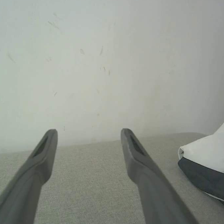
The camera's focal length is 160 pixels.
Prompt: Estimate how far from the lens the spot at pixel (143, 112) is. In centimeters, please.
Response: 66.6 centimeters.

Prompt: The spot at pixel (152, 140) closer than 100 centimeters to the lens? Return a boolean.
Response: True

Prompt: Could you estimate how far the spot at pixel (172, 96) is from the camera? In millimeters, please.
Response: 694 millimeters.

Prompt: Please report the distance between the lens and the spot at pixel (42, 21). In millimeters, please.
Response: 407 millimeters.

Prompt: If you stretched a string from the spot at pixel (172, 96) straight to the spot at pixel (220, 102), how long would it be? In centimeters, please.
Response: 30.8 centimeters.

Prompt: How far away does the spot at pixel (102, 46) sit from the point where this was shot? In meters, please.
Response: 0.498 meters.

